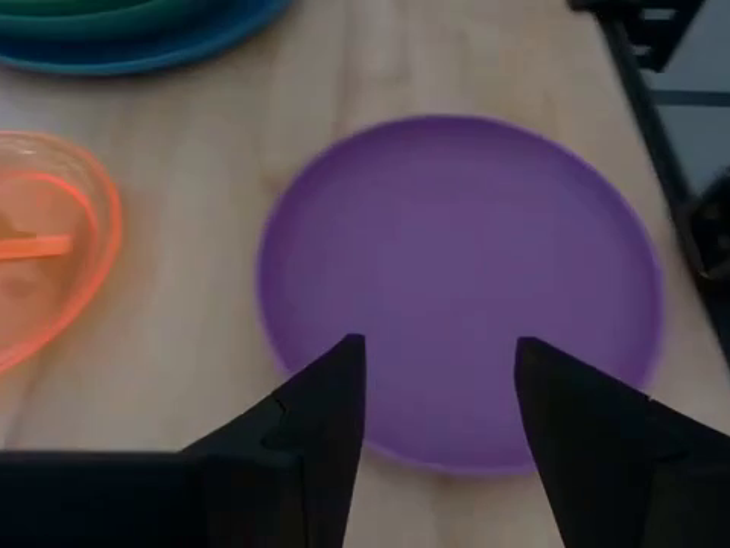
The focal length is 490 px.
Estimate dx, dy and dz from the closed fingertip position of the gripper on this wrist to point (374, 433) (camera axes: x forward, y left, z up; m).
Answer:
(0.094, 0.015, -0.045)

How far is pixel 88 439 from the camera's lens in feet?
0.715

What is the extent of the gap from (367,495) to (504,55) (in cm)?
29.9

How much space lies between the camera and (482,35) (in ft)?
1.157

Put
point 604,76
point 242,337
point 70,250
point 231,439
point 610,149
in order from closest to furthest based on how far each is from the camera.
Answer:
point 231,439 → point 242,337 → point 70,250 → point 610,149 → point 604,76

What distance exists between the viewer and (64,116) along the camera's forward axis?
315 millimetres

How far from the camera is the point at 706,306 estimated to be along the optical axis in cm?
24.1

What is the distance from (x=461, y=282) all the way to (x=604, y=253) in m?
0.075

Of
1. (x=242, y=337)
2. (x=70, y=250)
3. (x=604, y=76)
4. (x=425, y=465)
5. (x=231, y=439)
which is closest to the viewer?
(x=231, y=439)

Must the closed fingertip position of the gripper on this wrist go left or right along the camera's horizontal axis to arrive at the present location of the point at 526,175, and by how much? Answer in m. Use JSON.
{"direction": "right", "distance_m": 0.071}

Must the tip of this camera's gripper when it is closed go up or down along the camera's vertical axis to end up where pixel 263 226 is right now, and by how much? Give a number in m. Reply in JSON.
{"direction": "up", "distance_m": 0.046}

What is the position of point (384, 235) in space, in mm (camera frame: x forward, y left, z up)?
(264, -11, 21)

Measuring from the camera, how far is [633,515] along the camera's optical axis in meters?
0.060

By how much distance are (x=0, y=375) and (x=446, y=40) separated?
0.330 metres

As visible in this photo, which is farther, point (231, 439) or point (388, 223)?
point (388, 223)

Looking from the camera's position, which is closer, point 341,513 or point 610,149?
point 341,513

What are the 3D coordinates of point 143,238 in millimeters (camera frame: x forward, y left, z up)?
(268, 116, 19)

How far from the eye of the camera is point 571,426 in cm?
7.6

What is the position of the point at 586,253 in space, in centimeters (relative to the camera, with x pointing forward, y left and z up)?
(24.6, -11.5, 1.1)

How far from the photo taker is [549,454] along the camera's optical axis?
8.4 centimetres

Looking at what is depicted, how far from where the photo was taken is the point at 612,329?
0.224 m

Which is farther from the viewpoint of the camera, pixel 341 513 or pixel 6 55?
pixel 6 55

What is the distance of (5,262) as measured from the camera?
0.262 metres

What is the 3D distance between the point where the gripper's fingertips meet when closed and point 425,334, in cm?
12.8

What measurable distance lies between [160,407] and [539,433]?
18.4 centimetres

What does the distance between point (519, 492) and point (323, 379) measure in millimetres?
160

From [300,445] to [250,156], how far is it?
26.0 centimetres
